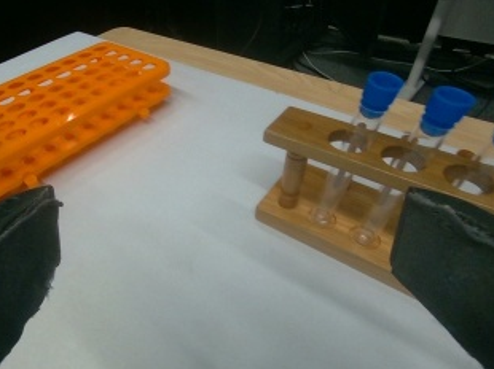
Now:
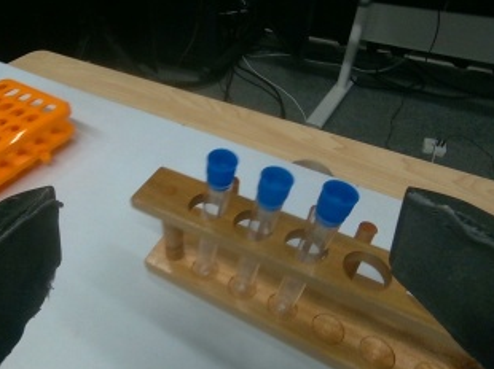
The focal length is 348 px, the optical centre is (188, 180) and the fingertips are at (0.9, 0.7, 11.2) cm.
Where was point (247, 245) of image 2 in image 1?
[400, 174]
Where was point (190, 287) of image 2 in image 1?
[306, 234]
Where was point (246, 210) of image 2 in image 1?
[391, 146]
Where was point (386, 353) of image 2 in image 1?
out of view
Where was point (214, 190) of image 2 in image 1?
[368, 115]
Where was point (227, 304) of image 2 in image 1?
[348, 253]
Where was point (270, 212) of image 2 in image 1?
[434, 138]
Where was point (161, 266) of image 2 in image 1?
[274, 213]
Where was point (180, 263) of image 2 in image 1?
[295, 211]
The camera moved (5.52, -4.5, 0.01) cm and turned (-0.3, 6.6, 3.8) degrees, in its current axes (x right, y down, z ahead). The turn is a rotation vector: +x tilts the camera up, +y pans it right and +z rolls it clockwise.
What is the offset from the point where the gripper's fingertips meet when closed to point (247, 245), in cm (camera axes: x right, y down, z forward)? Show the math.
Match in image 1: (400, 174)
Lens distortion: small
Corrected for the turn = (400, 174) rotated by (0.3, -6.6, -3.8) degrees = (348, 161)
Disparity in x = 348 - 247 = 101 px
Pixels from centre = 348 - 188 = 160 px
Depth = (focal length * move right - pixels from centre * move ahead) / disparity = (348 * 5.52 - 160 * 0.01) / 101 = (1920.96 - 1.6) / 101 = 1919.36 / 101 = 19.0 cm
Right of the camera = (x - centre x) * depth / focal length = (247 - 188) * 19.0 / 348 = 3.2 cm
Down from the camera = (y - centre y) * depth / focal length = (245 - 180) * 19.0 / 348 = 3.5 cm
From the fingertips = (right, down, depth) - fingertips = (3.2, 3.5, 19.0) - (0.9, 0.7, 11.2) = (2.3, 2.8, 7.8) cm
Would closing now pinch that exact spot? no
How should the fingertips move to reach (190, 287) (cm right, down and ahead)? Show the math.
Match in image 1: (306, 234)
Lens distortion: small
Corrected for the turn = (306, 234) rotated by (0.3, -6.6, -3.8) degrees = (266, 224)
Disparity in x = 266 - 190 = 76 px
Pixels from centre = 266 - 188 = 78 px
Depth = (focal length * move right - pixels from centre * move ahead) / disparity = (348 * 5.52 - 78 * 0.01) / 76 = (1920.96 - 0.78) / 76 = 1920.18 / 76 = 25.3 cm
Right of the camera = (x - centre x) * depth / focal length = (190 - 188) * 25.3 / 348 = 0.1 cm
Down from the camera = (y - centre y) * depth / focal length = (287 - 180) * 25.3 / 348 = 7.8 cm
From the fingertips = (right, down, depth) - fingertips = (0.1, 7.8, 25.3) - (0.9, 0.7, 11.2) = (-0.8, 7.1, 14.1) cm
Would closing now pinch that exact spot? no
